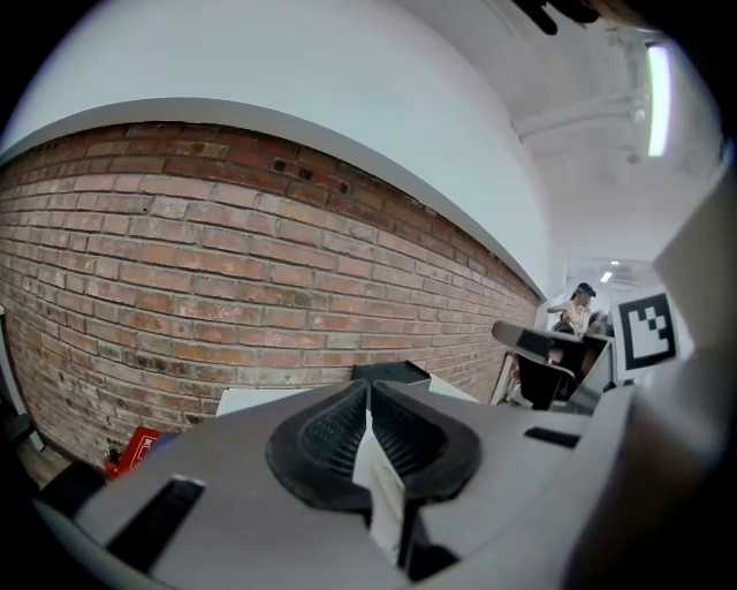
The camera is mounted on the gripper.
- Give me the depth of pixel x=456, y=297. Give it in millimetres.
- about 811 mm
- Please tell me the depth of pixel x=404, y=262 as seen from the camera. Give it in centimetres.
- about 62.5 cm
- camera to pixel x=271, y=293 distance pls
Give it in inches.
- about 16.6 in
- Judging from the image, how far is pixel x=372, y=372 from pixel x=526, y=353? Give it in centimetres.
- about 47.8 cm
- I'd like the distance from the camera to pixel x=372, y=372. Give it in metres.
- about 0.542 m
